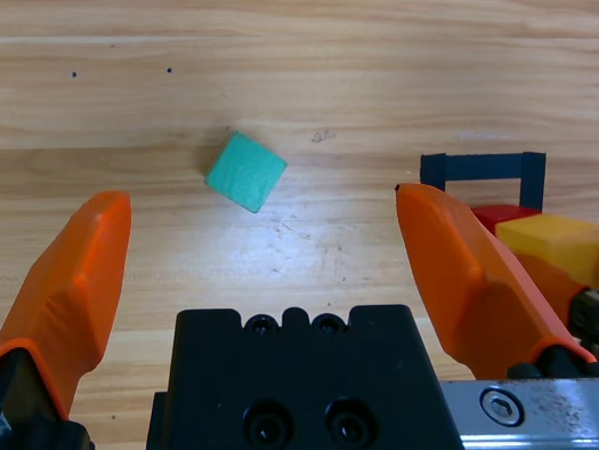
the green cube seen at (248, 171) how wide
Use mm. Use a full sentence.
Width-wise, the green cube seen at (248, 171) comes in at 40 mm.

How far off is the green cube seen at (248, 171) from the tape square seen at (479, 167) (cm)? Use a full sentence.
Measured in 3D, the distance from the tape square seen at (479, 167) to the green cube seen at (248, 171) is 18.9 cm.

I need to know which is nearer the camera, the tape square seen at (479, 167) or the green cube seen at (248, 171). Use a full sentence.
Of the two, the tape square seen at (479, 167) and the green cube seen at (248, 171), the one nearest the camera is the green cube.

